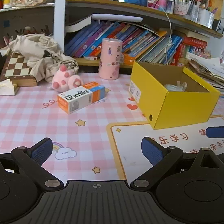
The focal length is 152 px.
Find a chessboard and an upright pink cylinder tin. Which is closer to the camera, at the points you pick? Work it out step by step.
Chessboard: at (18, 68), depth ≈ 50.2 cm
Upright pink cylinder tin: at (110, 59), depth ≈ 57.5 cm
Comparison: 50.2 < 57.5
Closer to the camera: chessboard
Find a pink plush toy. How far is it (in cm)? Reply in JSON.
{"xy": [67, 81], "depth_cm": 46.9}
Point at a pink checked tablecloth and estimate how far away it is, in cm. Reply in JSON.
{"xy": [26, 117], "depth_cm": 38.3}
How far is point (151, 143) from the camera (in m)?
0.12
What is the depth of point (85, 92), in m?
0.44
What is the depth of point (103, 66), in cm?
60.3
